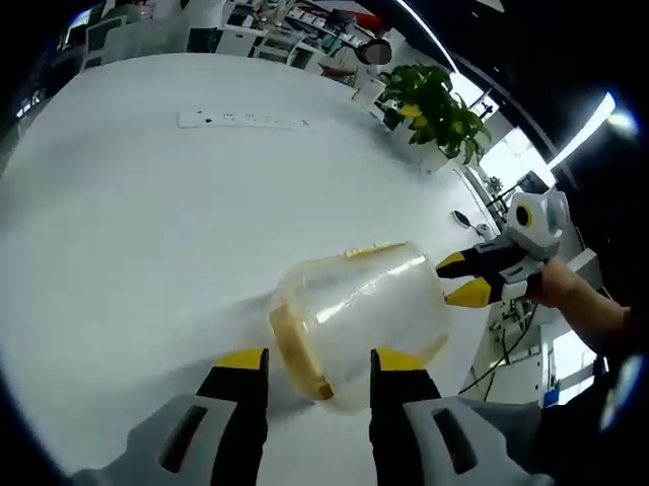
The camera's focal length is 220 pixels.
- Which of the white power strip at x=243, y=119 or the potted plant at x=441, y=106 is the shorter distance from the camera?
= white power strip
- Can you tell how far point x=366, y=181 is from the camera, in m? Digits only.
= 0.388
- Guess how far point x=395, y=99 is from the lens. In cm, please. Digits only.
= 51.9
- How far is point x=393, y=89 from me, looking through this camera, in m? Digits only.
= 0.504
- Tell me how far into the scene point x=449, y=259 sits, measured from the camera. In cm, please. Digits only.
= 22.6
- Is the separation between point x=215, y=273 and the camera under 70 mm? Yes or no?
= no
